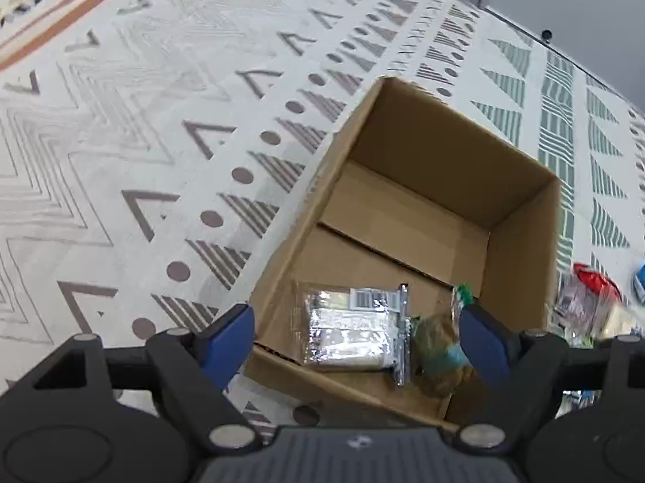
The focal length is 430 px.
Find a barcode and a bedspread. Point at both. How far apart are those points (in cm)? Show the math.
Barcode: pixel (364, 299), depth ~ 27.2 cm
Bedspread: pixel (109, 162), depth ~ 29.2 cm
Difference across the image ~ 21.9 cm
Depth difference = 29.2 - 27.2 = 2.0 cm
Distance = sqrt(difference across the image**2 + depth difference**2) = sqrt(21.9**2 + 2.0**2) = 22.0 cm
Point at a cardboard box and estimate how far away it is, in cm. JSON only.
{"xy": [418, 198], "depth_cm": 35.7}
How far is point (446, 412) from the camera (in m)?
0.268
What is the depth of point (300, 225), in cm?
21.1
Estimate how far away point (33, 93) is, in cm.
29.9
